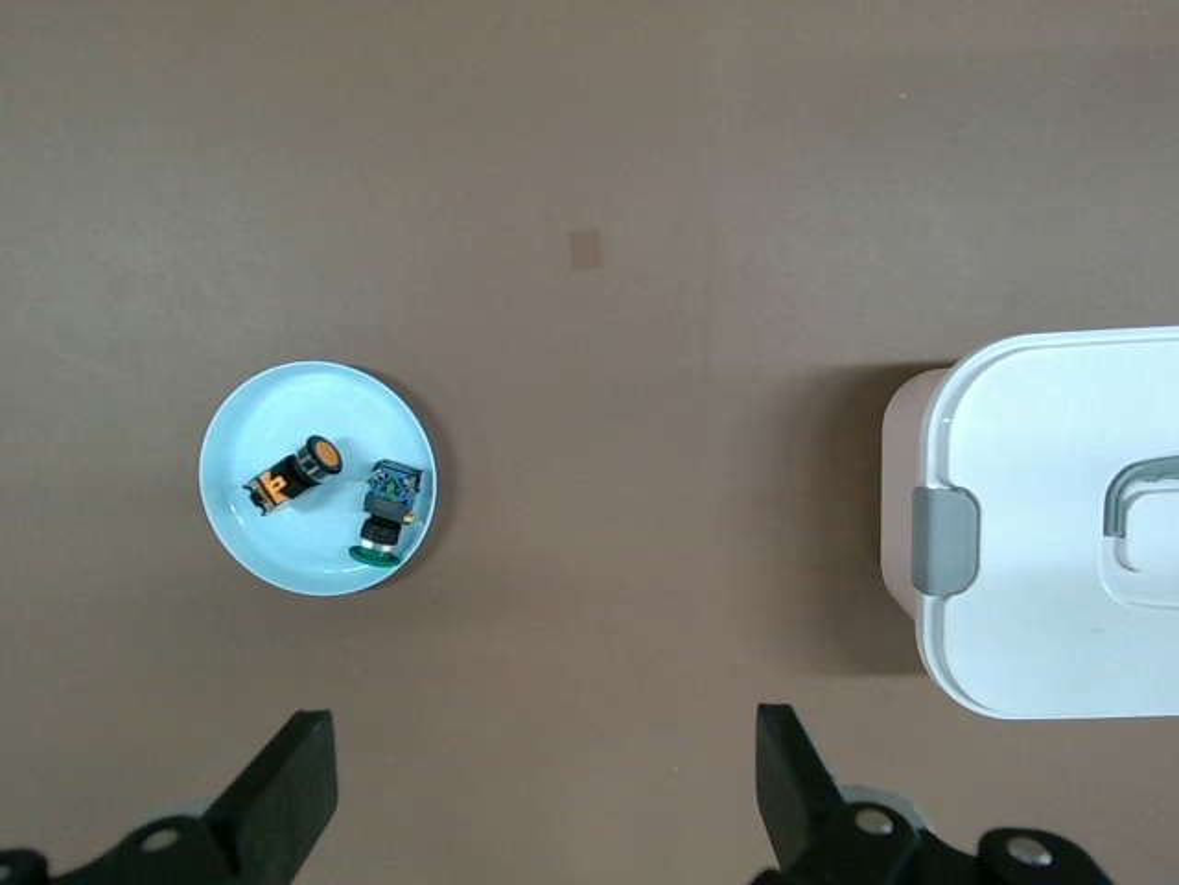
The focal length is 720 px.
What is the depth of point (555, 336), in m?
0.56
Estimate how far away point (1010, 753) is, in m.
0.60
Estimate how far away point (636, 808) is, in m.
0.60
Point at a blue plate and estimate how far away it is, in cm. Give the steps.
Pixel: (297, 544)
Opposite edges: (199, 478), (435, 478)
Apparent size = 435 - 199 = 236 px
Actual size ≈ 18.5 cm
Depth = focal length · actual size / apparent size = 720 · 18.5 / 236 = 56.4 cm
